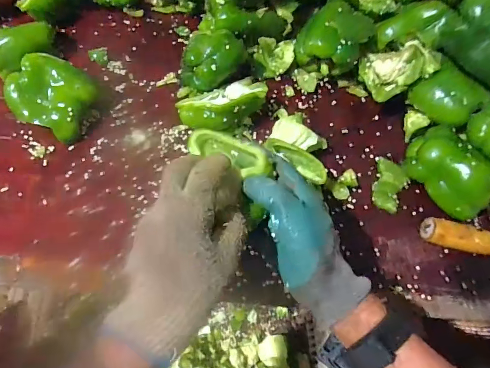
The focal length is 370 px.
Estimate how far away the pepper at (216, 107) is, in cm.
48.7
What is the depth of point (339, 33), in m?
0.47
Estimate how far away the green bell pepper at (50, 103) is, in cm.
48.2
